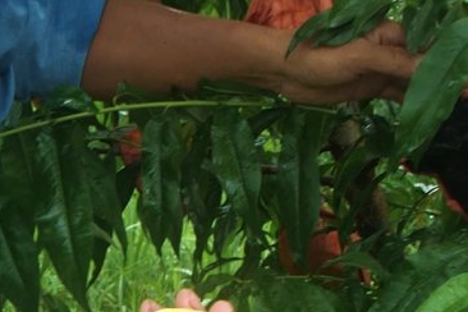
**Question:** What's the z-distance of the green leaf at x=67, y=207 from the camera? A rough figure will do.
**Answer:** 181cm

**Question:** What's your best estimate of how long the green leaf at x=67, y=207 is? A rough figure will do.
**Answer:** 15cm

